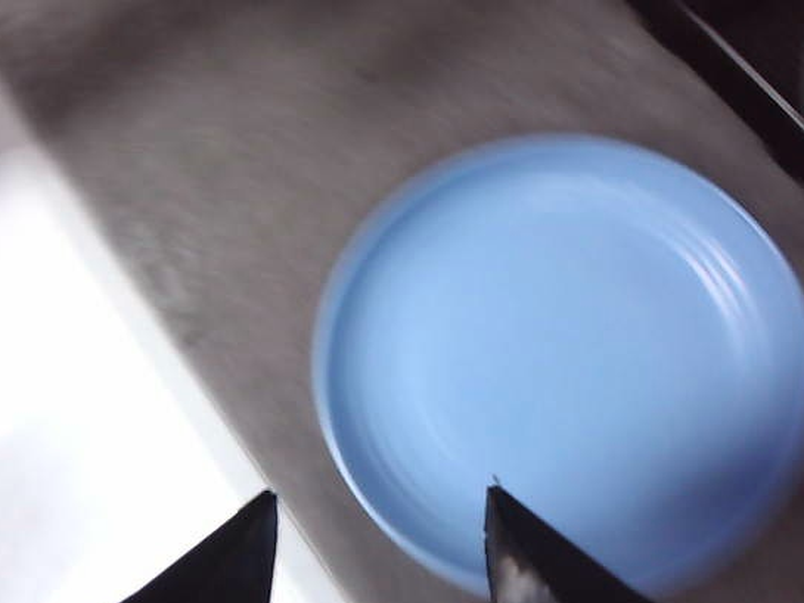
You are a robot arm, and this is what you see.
Looking at this frame, how far are the fingertips from the blue plate at (559, 320)?
7.7 in, roughly.
